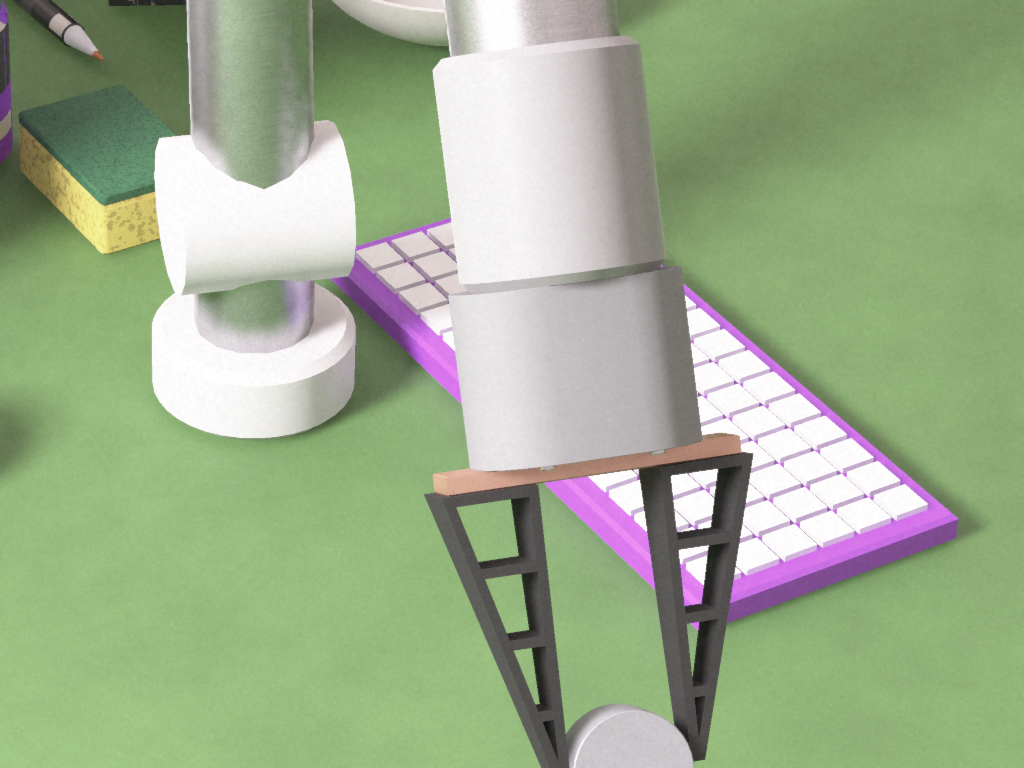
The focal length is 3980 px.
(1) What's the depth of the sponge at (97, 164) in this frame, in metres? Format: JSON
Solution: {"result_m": 1.82}
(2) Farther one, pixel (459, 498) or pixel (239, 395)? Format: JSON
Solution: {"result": "pixel (239, 395)"}
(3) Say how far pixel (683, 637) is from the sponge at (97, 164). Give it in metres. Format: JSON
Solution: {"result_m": 0.69}
